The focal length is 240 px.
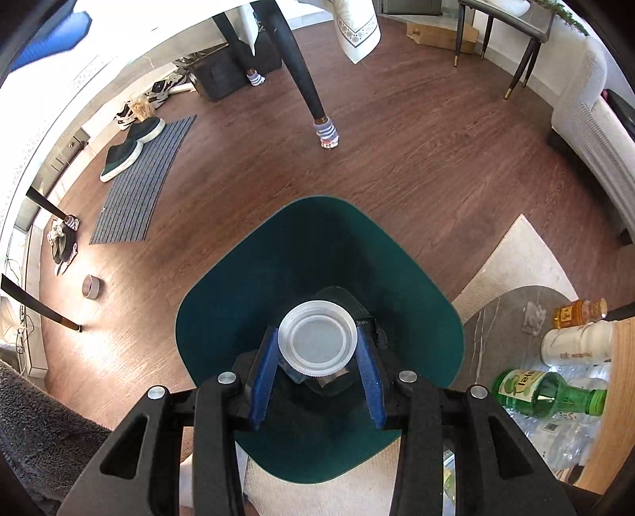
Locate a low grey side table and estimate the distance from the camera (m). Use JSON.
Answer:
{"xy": [496, 318], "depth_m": 0.301}

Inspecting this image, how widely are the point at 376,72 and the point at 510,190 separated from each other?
67.3cm

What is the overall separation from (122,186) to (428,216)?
1076mm

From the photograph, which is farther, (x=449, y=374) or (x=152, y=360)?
(x=152, y=360)

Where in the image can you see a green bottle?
(548,393)

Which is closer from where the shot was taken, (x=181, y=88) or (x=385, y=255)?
(x=385, y=255)

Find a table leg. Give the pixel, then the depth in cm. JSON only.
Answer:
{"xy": [306, 72], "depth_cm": 38.6}

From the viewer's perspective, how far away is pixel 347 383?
0.42m

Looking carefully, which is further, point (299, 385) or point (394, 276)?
point (299, 385)

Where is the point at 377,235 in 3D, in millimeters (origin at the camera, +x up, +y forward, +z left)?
(30, 222, -56)

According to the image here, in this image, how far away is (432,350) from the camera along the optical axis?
22.2 cm

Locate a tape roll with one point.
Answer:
(90, 287)

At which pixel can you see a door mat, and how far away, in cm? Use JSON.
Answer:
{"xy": [143, 183], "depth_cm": 68.0}

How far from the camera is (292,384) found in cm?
39.4

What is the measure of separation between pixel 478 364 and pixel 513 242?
36.5 cm

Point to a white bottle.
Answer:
(576, 347)

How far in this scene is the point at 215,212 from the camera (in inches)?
23.05

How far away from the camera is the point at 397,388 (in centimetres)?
7.1

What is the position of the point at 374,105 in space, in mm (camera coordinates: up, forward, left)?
(524, 645, -186)

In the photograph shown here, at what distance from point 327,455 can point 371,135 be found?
706 millimetres

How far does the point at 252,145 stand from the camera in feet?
2.12

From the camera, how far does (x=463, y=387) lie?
0.28m

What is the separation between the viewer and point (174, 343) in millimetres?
494
